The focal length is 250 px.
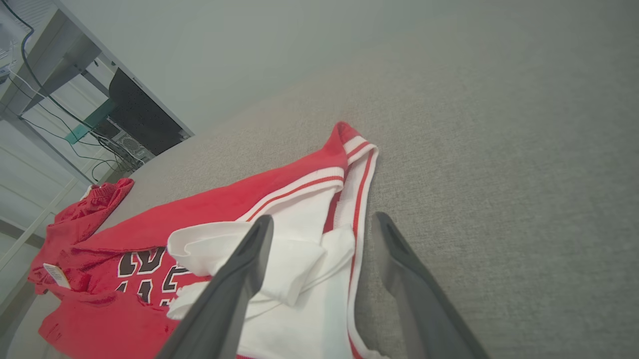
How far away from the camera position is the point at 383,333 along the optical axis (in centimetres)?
11.9

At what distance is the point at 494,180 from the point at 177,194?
339 mm

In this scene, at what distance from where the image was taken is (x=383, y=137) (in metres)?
0.199

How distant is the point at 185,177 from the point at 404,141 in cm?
30.0

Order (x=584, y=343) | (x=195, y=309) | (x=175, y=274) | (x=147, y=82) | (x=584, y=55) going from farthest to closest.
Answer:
1. (x=147, y=82)
2. (x=175, y=274)
3. (x=584, y=55)
4. (x=584, y=343)
5. (x=195, y=309)

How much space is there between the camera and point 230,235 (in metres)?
0.169

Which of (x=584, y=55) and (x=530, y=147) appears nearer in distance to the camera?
(x=530, y=147)

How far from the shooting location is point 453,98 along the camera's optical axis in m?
0.192

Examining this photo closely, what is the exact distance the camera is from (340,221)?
0.160 m

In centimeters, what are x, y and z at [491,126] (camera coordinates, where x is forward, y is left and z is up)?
(15.8, -11.2, 3.3)

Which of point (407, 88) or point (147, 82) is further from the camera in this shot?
point (147, 82)

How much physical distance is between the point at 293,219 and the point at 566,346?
0.140 m

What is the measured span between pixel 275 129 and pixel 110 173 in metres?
1.947

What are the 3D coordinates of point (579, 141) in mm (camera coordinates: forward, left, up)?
(126, -139, 20)

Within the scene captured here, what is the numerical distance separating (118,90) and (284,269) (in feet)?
4.479

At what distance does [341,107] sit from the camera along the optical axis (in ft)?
0.866

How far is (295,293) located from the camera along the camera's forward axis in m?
0.127

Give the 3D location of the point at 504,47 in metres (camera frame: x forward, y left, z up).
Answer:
(0.206, -0.160, 0.113)

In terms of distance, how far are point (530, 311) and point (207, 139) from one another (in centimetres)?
44.4

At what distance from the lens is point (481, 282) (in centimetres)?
11.2

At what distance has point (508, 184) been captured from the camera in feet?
0.431

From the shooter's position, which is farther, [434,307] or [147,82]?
[147,82]

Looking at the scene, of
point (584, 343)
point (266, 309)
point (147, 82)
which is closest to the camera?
point (584, 343)
